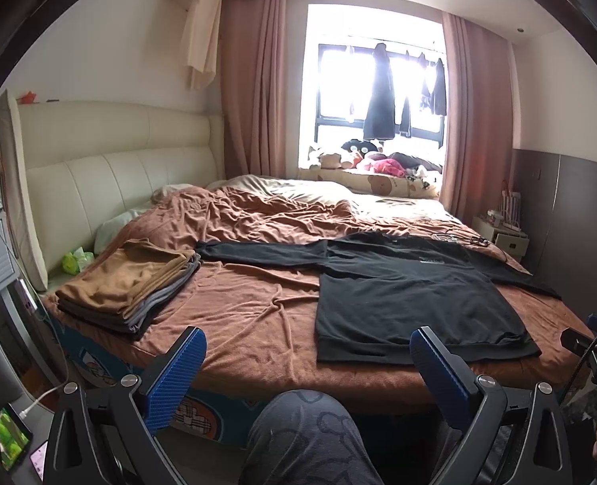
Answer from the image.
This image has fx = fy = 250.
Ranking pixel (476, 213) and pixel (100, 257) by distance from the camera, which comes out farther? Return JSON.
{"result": "pixel (476, 213)"}
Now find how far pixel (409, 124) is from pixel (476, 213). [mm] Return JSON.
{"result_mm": 1024}
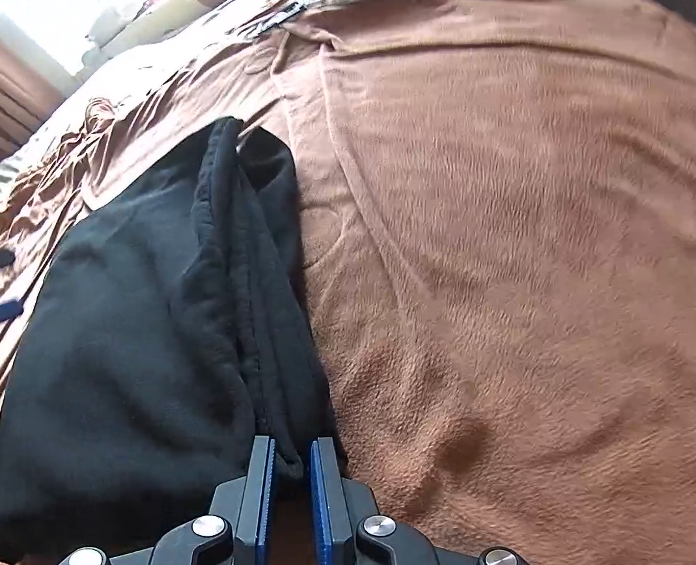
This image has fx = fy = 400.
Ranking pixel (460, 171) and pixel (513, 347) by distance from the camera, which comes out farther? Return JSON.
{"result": "pixel (460, 171)"}
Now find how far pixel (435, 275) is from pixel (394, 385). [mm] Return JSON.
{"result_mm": 59}
